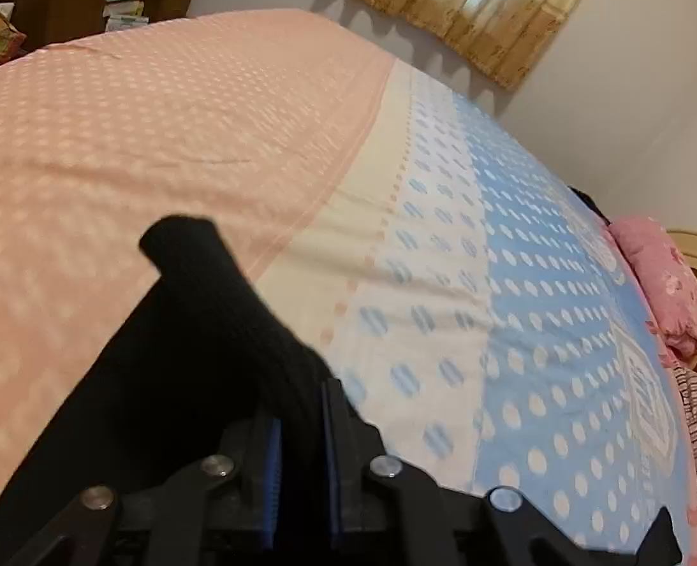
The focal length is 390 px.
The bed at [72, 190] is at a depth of 7.9 inches.
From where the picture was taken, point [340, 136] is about 18.3 inches away.
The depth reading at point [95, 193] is 8.3 inches.
